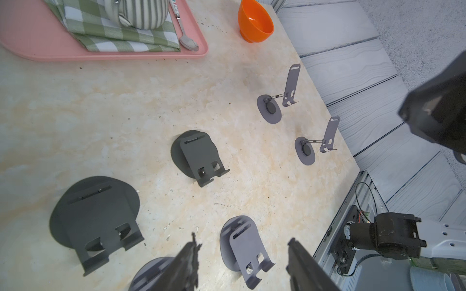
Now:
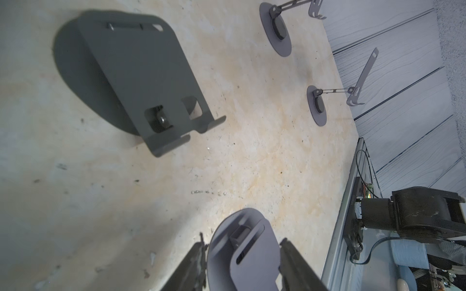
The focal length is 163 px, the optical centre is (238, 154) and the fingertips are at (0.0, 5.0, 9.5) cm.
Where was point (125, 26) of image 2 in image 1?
[192, 138]
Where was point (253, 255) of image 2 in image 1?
[242, 237]
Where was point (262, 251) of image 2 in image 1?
[248, 237]
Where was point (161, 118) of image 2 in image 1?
[202, 171]
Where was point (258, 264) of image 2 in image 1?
[245, 242]
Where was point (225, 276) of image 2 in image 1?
[227, 243]
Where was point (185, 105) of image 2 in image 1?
[212, 165]
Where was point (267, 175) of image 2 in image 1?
[257, 198]
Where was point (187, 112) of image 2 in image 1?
[213, 167]
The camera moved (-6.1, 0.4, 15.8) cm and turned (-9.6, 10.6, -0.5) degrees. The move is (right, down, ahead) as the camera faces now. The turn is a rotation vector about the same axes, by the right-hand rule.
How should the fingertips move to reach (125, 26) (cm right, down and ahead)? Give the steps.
Match in image 1: (192, 138)
Lens distortion: small
Corrected for the turn = (192, 138) rotated by (9.6, -10.6, 0.5) degrees = (155, 107)
Parallax in y = 107 - 26 = 81 px
Pixels from centre = 107 - 154 = -47 px
Depth = (focal length · move down - pixels from centre · move ahead) / parallax = (163 · 0.4 - (-47) · 15.8) / 81 = (65.2 - (-742.6)) / 81 = 807.8 / 81 = 10.0 cm
Right of the camera ≈ -6.9 cm
Down from the camera ≈ -7.3 cm
Offset = (right, down, depth) - fingertips = (-6.9, -7.3, 10.0) - (0.0, 5.0, 9.5) = (-6.9, -12.3, 0.5) cm
Is that point where the fingertips would close? no
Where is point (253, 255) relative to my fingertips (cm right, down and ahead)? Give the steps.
Match in image 1: (242, 237)
Lens distortion: small, but non-square pixels can throw off triangulation
Estimated depth ≈ 14.2 cm
Right of the camera ≈ 1.2 cm
Down from the camera ≈ 8.2 cm
Offset = (right, down, depth) - fingertips = (1.2, 8.2, 14.2) - (0.0, 5.0, 9.5) = (1.2, 3.2, 4.7) cm
Is that point where the fingertips would close? no
